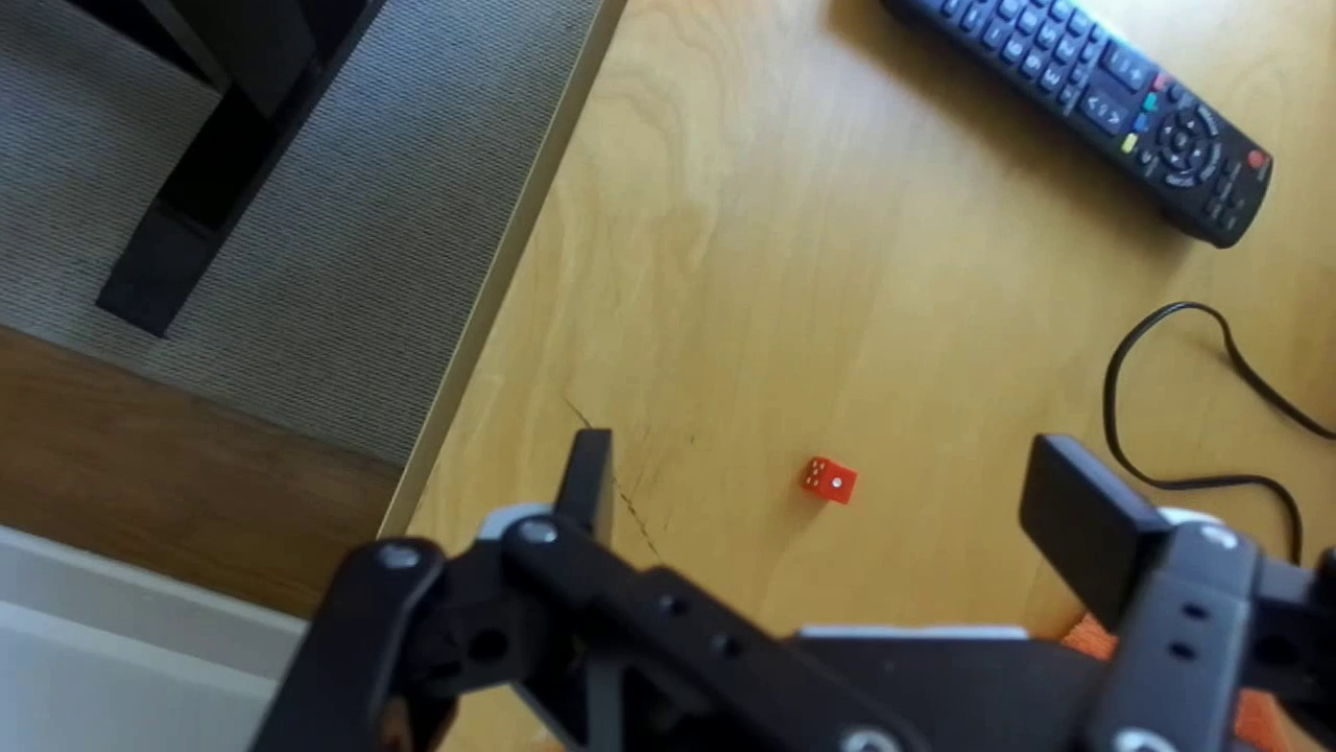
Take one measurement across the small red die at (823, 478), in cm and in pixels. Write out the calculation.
True size ≈ 2.2 cm
Edge pixels: (805, 471), (853, 490)
Size in the image = √((853 − 805)² + (490 − 471)²) = 52 px
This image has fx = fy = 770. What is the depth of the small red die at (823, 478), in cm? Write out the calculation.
Distance = focal length × true size ÷ size in the image = 770 × 2.2 ÷ 52 = 32.6 cm
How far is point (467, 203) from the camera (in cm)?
105.0
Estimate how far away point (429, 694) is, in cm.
10.5
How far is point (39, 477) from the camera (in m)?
0.94
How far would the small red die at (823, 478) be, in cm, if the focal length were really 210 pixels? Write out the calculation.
Distance = focal length × true size ÷ size in the image = 210 × 2.2 ÷ 52 = 8.9 cm
